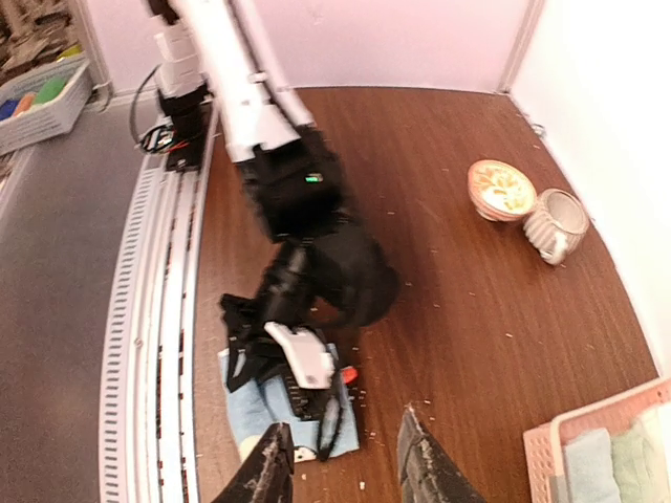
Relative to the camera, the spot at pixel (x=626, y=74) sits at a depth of 44.6cm.
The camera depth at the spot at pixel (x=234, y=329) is 31.4cm.
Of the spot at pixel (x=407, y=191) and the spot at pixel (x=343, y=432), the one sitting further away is the spot at pixel (x=407, y=191).
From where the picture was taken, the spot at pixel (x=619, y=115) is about 48.9cm away.
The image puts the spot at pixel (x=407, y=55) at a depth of 75.2cm.
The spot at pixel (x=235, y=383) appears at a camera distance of 34.6cm.
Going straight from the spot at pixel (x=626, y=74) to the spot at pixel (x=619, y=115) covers 8.1cm.
